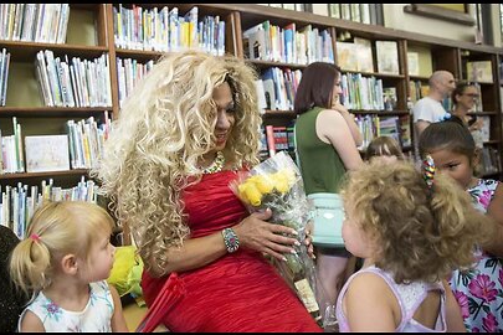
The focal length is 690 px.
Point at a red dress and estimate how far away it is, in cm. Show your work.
Position in the image: (229, 276)
Edge pixels: (186, 189), (256, 331)
Size in the image = √((256 - 186)² + (331 - 189)²) = 158 px
True size ≈ 51.7 cm
Distance from the camera = focal length × true size / size in the image = 690 × 51.7 / 158 = 225.8 cm
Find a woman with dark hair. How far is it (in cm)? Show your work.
Position in the image: (324, 159)
Edge pixels: (319, 62), (332, 303)
Size in the image = √((332 - 319)² + (303 - 62)²) = 241 px
True size ≈ 119.1 cm
Distance from the camera = focal length × true size / size in the image = 690 × 119.1 / 241 = 341.0 cm
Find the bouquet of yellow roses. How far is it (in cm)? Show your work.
Position in the image: (286, 212)
Edge pixels: (265, 160), (316, 315)
Size in the image = √((316 - 265)² + (315 - 160)²) = 163 px
True size ≈ 54.0 cm
Distance from the camera = focal length × true size / size in the image = 690 × 54.0 / 163 = 228.6 cm
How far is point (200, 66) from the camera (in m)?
2.399
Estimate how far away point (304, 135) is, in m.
3.467
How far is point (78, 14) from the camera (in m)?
3.990
